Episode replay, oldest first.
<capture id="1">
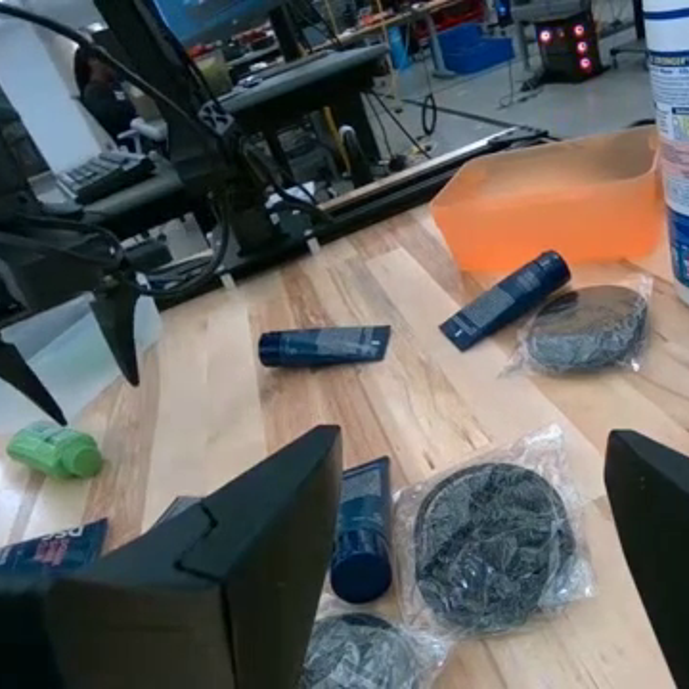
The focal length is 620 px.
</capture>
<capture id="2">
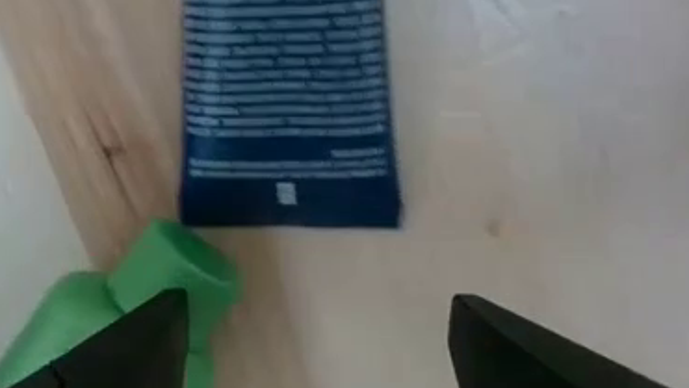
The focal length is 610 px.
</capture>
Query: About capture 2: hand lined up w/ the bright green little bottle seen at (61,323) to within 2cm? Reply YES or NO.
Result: NO
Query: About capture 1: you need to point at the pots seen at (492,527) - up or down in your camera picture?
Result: down
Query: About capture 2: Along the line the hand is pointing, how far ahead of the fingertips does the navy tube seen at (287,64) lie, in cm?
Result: 1.2cm
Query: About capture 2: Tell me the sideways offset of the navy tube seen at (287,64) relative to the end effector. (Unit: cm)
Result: left by 0.6cm
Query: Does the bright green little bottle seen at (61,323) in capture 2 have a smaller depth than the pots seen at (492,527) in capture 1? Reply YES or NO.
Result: YES
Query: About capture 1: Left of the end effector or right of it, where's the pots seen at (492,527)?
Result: right
